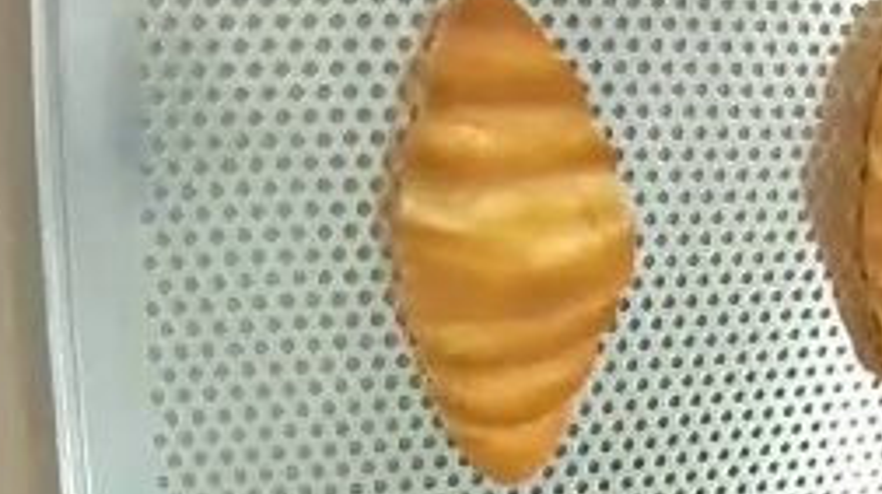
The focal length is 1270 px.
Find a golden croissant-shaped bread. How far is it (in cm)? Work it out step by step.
Pixel: (505, 201)
Opposite edges: (393, 249), (633, 218)
Apparent size = √((633 - 393)² + (249 - 218)²) = 242 px
True size ≈ 6.9 cm
Distance from the camera = focal length × true size / apparent size = 1270 × 6.9 / 242 = 36.2 cm
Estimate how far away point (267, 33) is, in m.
0.360
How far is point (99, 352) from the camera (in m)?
0.371
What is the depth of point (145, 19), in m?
0.350
